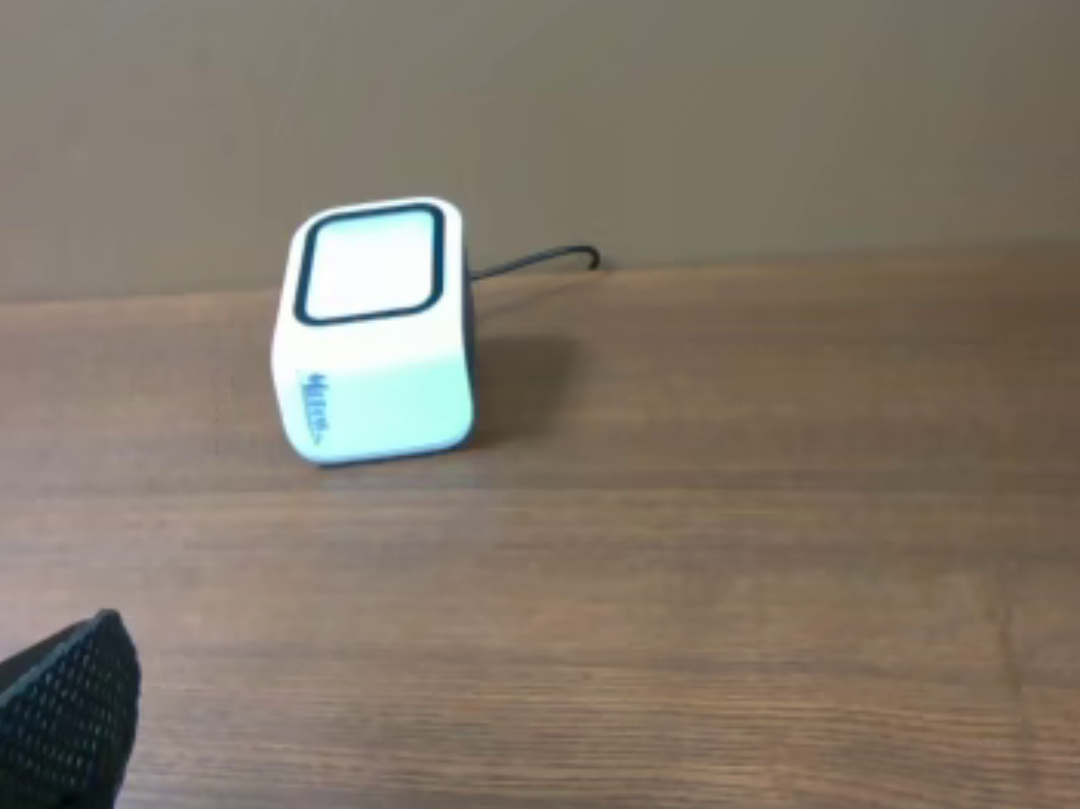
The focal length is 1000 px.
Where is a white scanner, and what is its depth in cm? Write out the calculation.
Location: (370, 333)
Endpoints: (275, 338), (472, 323)
Size in pixels = √((472 − 275)² + (338 − 323)²) = 198 px
Actual size ≈ 9.1 cm
Distance from the camera = focal length × actual size ÷ size in pixels = 1000 × 9.1 ÷ 198 = 46.0 cm
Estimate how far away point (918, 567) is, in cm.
36.5
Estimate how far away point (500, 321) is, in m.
0.589
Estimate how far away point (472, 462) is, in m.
0.459
